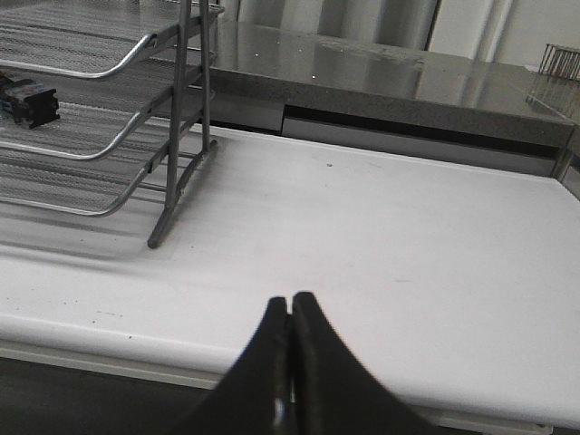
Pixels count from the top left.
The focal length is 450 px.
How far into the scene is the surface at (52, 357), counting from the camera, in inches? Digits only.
13.2
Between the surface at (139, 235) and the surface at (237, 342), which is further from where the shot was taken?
surface at (139, 235)
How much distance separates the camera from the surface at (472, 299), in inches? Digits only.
16.8
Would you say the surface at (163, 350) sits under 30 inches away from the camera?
Yes.
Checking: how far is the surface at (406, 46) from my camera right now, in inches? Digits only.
47.9
